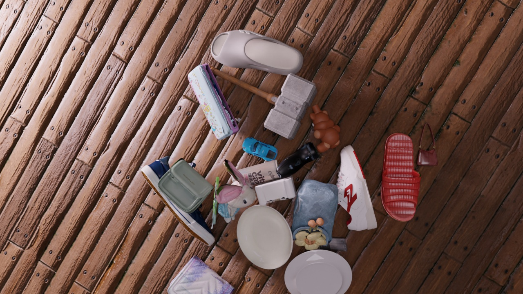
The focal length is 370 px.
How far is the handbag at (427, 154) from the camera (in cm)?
104.3
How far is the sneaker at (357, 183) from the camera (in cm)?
103.9
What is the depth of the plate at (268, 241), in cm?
105.7
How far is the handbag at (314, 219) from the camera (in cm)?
101.3
